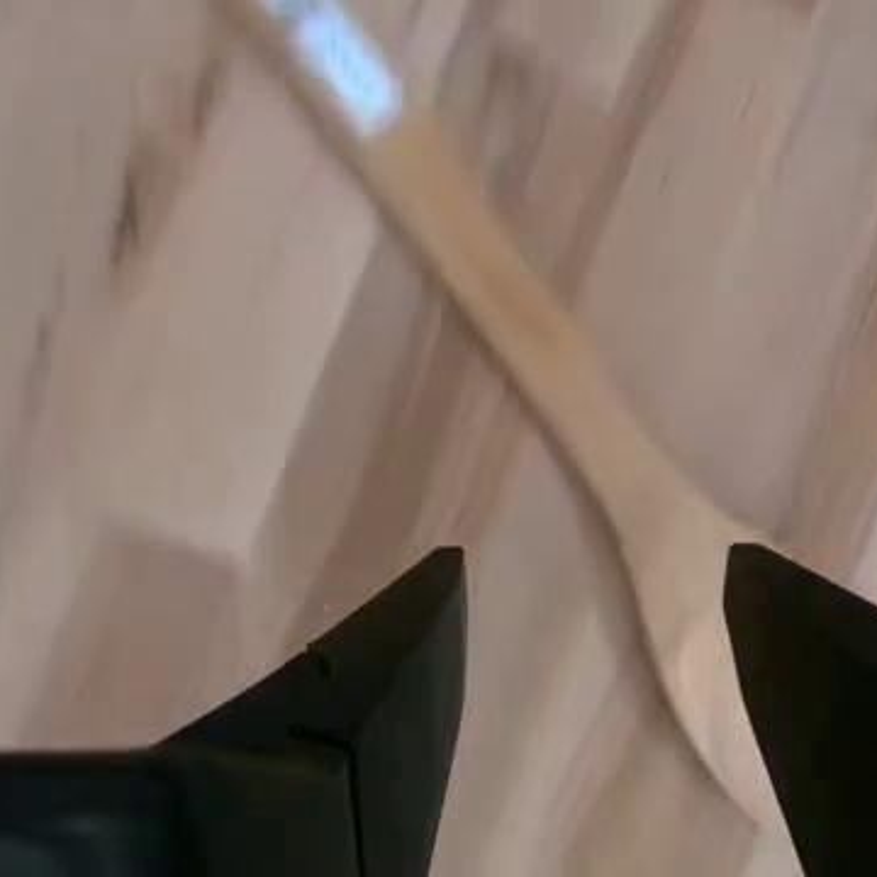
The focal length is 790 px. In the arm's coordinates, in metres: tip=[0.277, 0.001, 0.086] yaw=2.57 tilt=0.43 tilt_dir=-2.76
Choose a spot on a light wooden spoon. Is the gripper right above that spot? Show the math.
Light wooden spoon: at (673, 527)
Where the gripper would land: (481, 508)
Error right in the image ≈ 0.053 m
Error up in the image ≈ -0.007 m
Image right, in the arm's axes = (cos(yaw), sin(yaw)) = (cos(2.57), sin(2.57)) = (-0.841, 0.541)
Image up, in the arm's axes = (-sin(yaw), cos(yaw)) = (-0.541, -0.841)
Move = error right · image right + error up · image up = 0.053 · (-0.841, 0.541) + (-0.007) · (-0.541, -0.841) = (-0.041, 0.035) m
Goal = tip + move = (0.277, 0.001) + (-0.041, 0.035) = (0.236, 0.036) m
Length of the move = √((-0.041)² + 0.035²) = 0.054 m
Lined up (within 0.02 m)? 0.054 ≥ 0.02, so no
